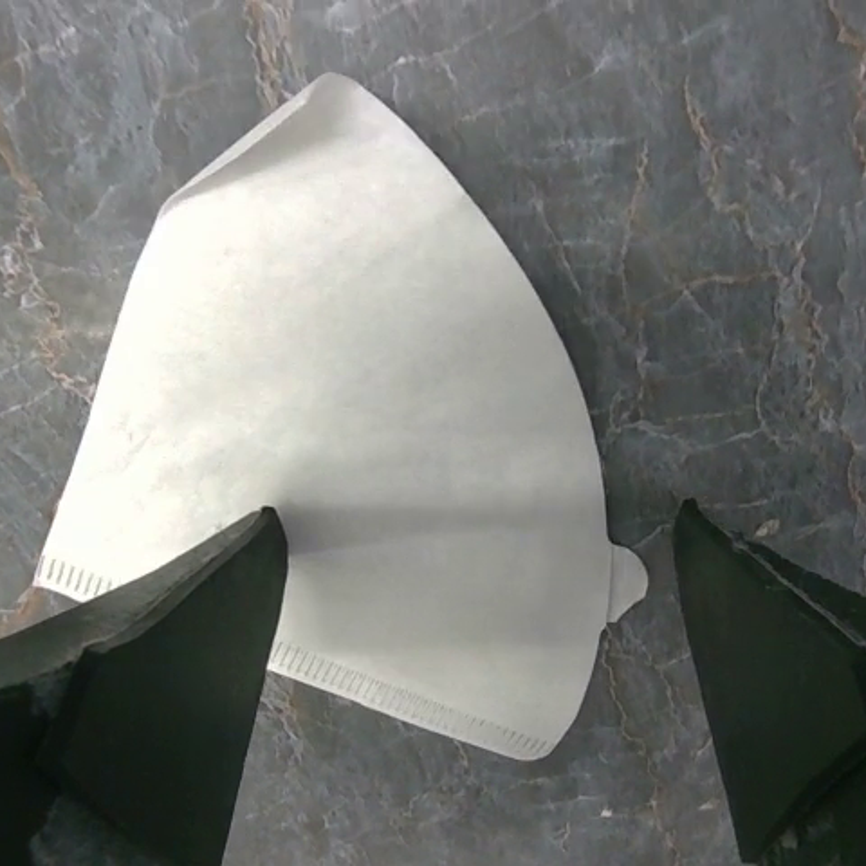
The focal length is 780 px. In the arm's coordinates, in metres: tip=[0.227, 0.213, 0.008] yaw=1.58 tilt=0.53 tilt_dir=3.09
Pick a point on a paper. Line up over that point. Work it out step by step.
Paper: pixel (340, 386)
Spot straight below the gripper: (478, 518)
Error right in the picture ≈ -0.026 m
Error up in the picture ≈ 0.027 m
Picture right, in the arm's axes = (cos(yaw), sin(yaw)) = (cos(1.58), sin(1.58)) = (-0.009, 1.000)
Picture up, in the arm's axes = (-sin(yaw), cos(yaw)) = (-1.000, -0.009)
Move = error right * picture right + error up * picture up = -0.026 * (-0.009, 1.000) + 0.027 * (-1.000, -0.009) = (-0.027, -0.026) m
New position = tip + move = (0.227, 0.213) + (-0.027, -0.026) = (0.200, 0.187) m
Length of the move = sqrt((-0.027)^2 + (-0.026)^2) = 0.037 m
Already lined up (within 0.02 m)? 0.037 >= 0.02, so no
